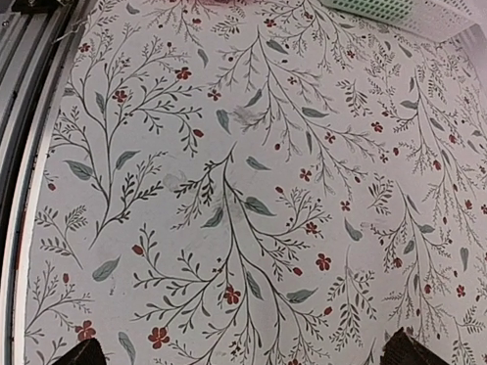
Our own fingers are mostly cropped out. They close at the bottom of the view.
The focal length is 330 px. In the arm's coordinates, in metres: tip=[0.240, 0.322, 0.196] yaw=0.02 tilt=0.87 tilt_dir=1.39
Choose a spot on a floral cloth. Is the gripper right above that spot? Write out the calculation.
Floral cloth: pixel (281, 186)
Where the gripper would land: (193, 336)
Offset right in the image ~ 0.086 m
Offset up in the image ~ 0.144 m
Image right, in the arm's axes = (cos(yaw), sin(yaw)) = (cos(0.02), sin(0.02)) = (1.000, 0.020)
Image up, in the arm's axes = (-sin(yaw), cos(yaw)) = (-0.020, 1.000)
Move = offset right * image right + offset up * image up = 0.086 * (1.000, 0.020) + 0.144 * (-0.020, 1.000) = (0.083, 0.146) m
Target = tip + move = (0.240, 0.322) + (0.083, 0.146) = (0.323, 0.468) m
Distance to move = sqrt(0.083**2 + 0.146**2) = 0.168 m
Lined up (within 0.02 m)? 0.168 >= 0.02, so no
